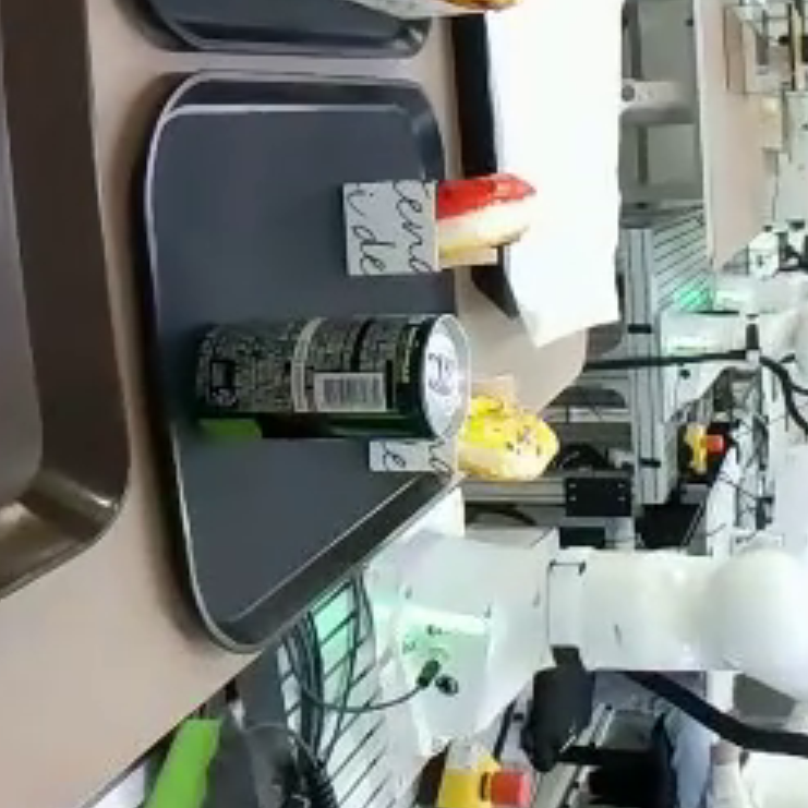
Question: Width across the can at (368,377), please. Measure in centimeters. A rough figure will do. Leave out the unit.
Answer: 5

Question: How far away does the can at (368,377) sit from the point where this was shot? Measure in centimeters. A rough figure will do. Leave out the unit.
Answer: 47

